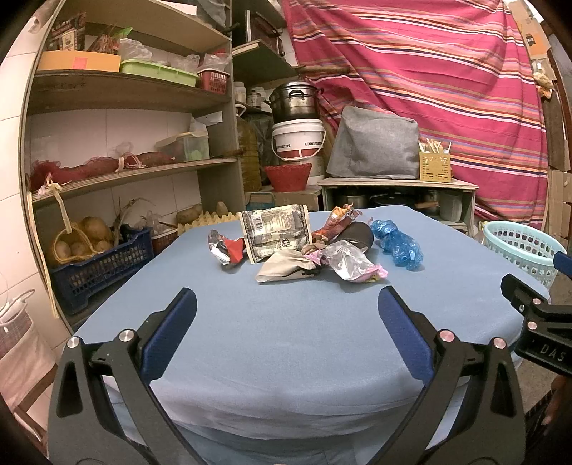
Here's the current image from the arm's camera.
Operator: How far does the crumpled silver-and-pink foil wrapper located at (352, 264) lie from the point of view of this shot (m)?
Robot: About 0.271 m from the camera.
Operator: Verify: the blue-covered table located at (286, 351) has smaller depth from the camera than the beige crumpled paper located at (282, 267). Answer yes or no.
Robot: yes
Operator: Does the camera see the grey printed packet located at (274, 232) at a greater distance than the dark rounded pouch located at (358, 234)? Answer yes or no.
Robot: yes
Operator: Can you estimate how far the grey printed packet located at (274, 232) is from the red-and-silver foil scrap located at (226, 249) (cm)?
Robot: I get 9.1 cm.
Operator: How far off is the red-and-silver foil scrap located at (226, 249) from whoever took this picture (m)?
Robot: Maybe 0.362 m.
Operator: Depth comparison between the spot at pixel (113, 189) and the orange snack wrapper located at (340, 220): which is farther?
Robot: I think the spot at pixel (113, 189).
